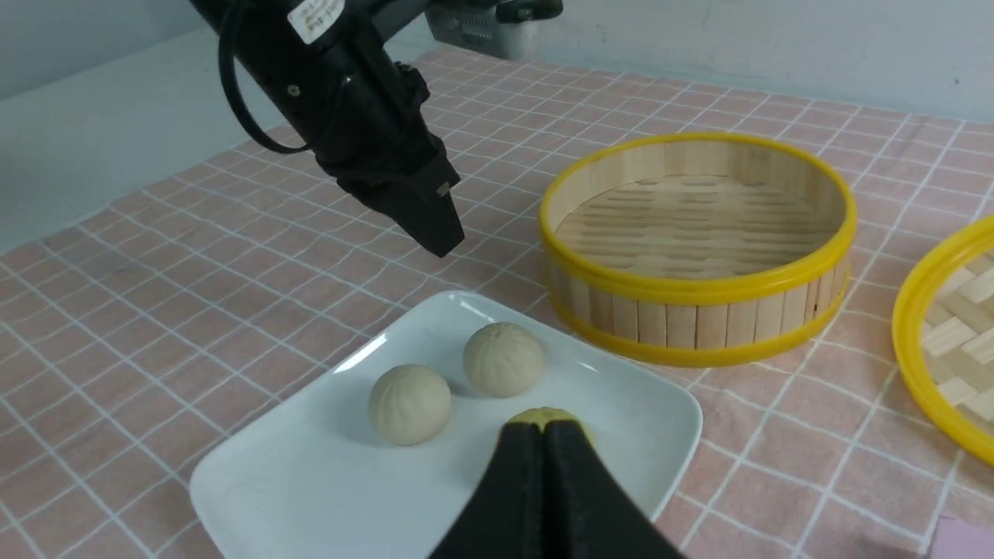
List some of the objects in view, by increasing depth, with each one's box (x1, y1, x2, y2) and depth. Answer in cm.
- beige ball: [368, 364, 451, 446], 42.8 cm
- white tray: [190, 292, 702, 559], 43.9 cm
- beige ball: [464, 322, 545, 398], 44.9 cm
- yellow woven basket lid: [892, 217, 994, 465], 46.1 cm
- round bamboo basket: [540, 133, 857, 367], 53.1 cm

